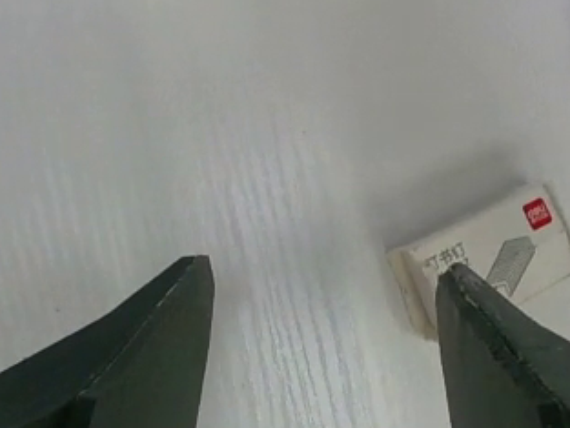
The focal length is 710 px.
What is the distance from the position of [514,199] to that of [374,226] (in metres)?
0.045

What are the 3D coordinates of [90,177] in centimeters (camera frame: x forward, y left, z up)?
(18.5, 5.0, 0.9)

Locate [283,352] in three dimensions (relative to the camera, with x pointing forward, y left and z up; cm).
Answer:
(20.1, 0.0, -3.9)

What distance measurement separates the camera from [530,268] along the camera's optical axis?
21.5cm

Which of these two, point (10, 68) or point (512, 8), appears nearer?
point (10, 68)

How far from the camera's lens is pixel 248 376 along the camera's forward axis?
7.77 inches

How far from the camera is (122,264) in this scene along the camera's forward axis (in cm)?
18.7

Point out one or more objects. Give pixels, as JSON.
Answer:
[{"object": "box", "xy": [487, 259]}]

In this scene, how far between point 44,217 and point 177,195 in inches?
1.34

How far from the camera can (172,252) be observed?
19.2 cm

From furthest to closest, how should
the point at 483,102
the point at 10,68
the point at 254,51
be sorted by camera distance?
1. the point at 483,102
2. the point at 254,51
3. the point at 10,68

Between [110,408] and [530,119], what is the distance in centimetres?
19.1

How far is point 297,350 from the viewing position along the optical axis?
0.665 feet

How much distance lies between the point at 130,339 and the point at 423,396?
5.38 inches

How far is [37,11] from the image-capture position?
0.599ft

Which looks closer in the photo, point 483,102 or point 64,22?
point 64,22

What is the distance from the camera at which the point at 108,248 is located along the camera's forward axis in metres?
0.186

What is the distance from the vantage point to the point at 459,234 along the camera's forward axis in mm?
207
